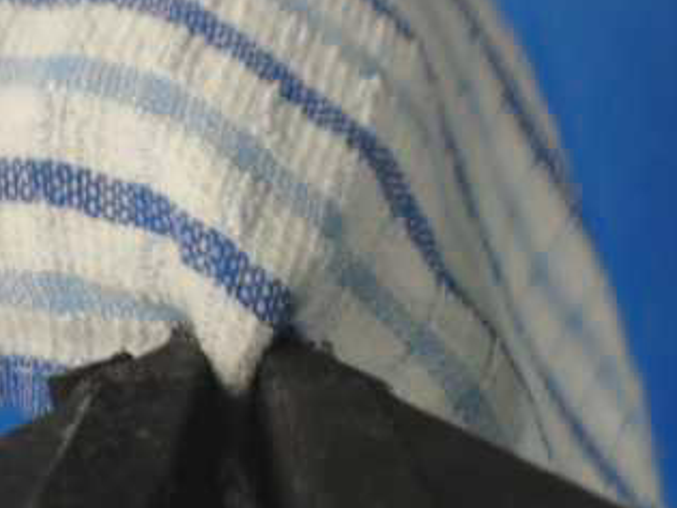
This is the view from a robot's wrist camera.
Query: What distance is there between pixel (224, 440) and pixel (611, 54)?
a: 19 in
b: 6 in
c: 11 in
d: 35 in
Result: a
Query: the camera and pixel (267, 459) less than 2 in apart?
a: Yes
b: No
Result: b
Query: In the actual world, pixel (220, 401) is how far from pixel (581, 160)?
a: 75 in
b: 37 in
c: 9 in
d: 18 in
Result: d
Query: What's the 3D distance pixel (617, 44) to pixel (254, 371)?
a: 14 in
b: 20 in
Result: b
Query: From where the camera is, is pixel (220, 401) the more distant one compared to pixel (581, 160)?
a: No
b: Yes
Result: a
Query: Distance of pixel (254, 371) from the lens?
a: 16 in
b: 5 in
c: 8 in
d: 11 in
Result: b
